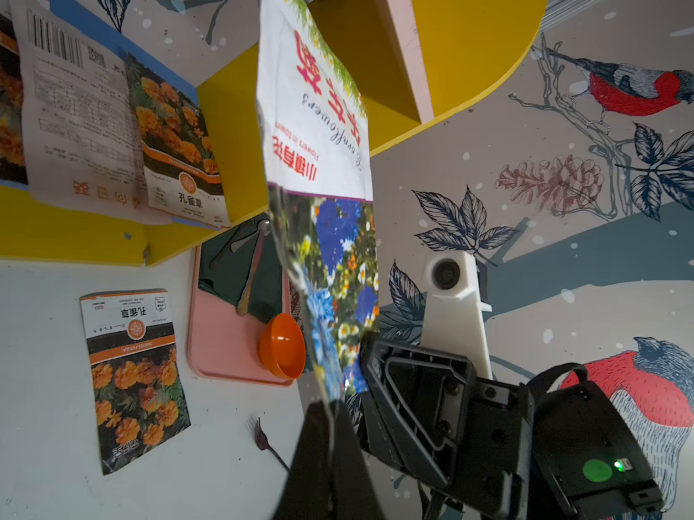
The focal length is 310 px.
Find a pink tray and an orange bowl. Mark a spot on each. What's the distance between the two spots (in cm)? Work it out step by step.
Pink tray: pixel (221, 347), depth ≈ 50.3 cm
Orange bowl: pixel (284, 347), depth ≈ 59.9 cm
Gap across the image ≈ 9.4 cm
Depth gap = 59.9 − 50.3 = 9.6 cm
Distance = √(gap across the image² + depth gap²) = √(9.4² + 9.6²) = 13.4 cm
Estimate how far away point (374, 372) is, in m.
0.153
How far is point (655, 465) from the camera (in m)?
0.475
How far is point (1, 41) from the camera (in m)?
0.220
